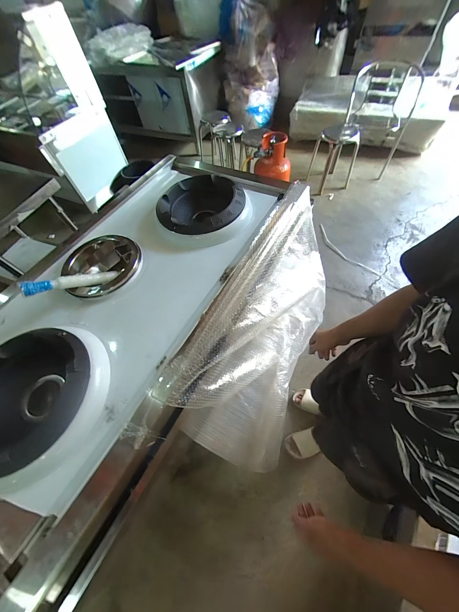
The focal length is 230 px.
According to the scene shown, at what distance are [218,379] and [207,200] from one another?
824 millimetres

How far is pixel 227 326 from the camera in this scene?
2.378 feet

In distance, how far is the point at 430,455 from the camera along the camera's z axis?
0.248 meters

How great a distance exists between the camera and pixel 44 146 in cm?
155.4

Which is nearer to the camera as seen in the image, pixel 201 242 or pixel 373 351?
pixel 373 351

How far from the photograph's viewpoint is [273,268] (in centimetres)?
87.0

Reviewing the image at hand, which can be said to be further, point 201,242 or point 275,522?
point 275,522

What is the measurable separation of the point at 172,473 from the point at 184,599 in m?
0.453

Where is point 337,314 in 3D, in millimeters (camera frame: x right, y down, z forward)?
(683, 53, 1450)

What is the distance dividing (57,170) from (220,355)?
1.938m

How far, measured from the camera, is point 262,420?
3.001 ft

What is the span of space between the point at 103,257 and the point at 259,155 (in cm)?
144.7

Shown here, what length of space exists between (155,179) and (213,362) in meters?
1.090

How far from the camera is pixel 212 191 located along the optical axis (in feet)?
3.511

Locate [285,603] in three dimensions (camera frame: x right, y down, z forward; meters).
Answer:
(0.234, 1.233, 0.947)

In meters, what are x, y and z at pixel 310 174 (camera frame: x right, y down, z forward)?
(0.838, -1.369, 2.373)

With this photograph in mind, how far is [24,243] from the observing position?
6.260 ft

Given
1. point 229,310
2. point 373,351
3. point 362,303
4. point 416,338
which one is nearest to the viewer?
point 416,338

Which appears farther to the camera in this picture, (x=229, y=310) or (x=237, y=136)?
(x=237, y=136)

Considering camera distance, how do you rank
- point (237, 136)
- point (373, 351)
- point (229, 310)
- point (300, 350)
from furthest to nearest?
1. point (237, 136)
2. point (300, 350)
3. point (229, 310)
4. point (373, 351)

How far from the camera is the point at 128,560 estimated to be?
3.327 feet

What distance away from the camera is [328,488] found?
1.086m

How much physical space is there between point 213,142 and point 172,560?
3.172m
